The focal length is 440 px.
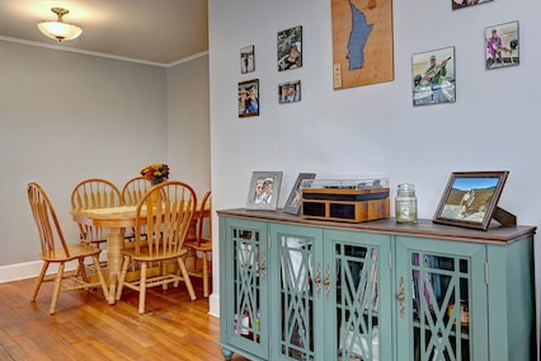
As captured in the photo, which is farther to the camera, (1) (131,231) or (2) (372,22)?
(1) (131,231)

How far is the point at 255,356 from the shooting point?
240 cm

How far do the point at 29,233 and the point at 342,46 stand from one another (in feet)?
12.6

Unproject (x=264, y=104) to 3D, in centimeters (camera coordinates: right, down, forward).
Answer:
(-4, -51, 292)

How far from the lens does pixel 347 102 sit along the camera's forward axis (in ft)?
8.00

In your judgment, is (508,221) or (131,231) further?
(131,231)

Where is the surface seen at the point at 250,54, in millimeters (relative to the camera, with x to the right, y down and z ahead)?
(-137, -873, 2998)

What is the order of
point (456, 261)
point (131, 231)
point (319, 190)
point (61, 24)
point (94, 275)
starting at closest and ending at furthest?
1. point (456, 261)
2. point (319, 190)
3. point (61, 24)
4. point (94, 275)
5. point (131, 231)

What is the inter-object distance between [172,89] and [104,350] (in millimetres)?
3670

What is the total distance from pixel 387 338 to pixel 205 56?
4.03 m

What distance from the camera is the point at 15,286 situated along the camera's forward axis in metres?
4.24

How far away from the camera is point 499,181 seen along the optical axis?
5.65 feet

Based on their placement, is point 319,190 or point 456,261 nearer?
point 456,261

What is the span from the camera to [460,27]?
1979 millimetres

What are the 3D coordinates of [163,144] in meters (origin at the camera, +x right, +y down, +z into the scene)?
(-1.39, -0.47, 5.66)

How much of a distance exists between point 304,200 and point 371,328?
655 millimetres

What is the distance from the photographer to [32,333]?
3.00 m

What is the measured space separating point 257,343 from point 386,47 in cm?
169

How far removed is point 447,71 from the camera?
2.02m

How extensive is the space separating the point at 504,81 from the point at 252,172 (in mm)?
1658

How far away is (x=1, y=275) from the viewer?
4.40 m

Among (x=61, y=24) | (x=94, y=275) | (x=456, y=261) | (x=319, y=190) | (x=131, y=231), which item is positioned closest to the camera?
(x=456, y=261)

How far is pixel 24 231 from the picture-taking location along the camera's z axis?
4556 mm
